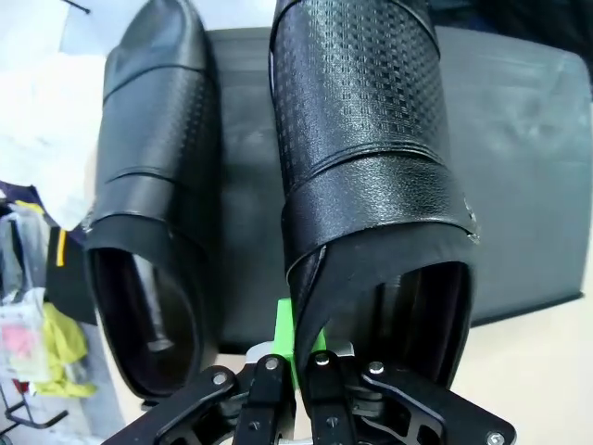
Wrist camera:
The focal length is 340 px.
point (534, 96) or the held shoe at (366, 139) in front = held shoe at (366, 139)
